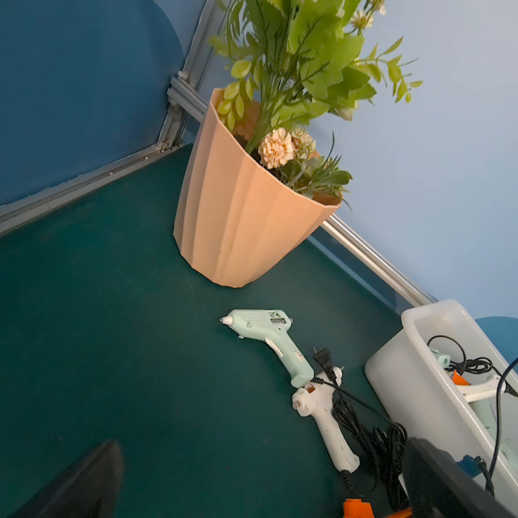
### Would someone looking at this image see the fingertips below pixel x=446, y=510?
no

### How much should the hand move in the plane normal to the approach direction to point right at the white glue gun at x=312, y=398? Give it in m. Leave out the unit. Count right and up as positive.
0.058, -0.194

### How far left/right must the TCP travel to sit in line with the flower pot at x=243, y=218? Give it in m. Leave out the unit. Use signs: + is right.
-0.024

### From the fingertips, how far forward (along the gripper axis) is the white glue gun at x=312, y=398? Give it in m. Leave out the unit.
0.194

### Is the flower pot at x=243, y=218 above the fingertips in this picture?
yes

